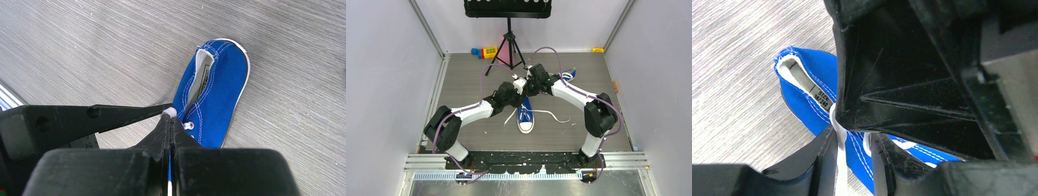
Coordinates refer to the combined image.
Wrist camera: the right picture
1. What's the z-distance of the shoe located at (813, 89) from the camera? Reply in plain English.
The shoe located at (813, 89) appears at a camera distance of 173 mm.
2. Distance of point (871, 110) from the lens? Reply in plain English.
Seen from the camera, point (871, 110) lies at a depth of 97 mm.
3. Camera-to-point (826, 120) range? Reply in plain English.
Judging by eye, point (826, 120) is 169 mm from the camera.
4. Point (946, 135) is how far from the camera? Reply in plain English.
The distance between the camera and point (946, 135) comes out to 82 mm.
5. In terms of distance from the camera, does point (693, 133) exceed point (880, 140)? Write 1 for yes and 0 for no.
1
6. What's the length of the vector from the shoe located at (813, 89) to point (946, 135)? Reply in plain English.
The 3D distance between the shoe located at (813, 89) and point (946, 135) comes to 116 mm.
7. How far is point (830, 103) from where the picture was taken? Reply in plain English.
Looking through the camera, point (830, 103) is about 185 mm away.
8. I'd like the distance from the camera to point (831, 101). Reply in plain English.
The image puts point (831, 101) at a depth of 189 mm.
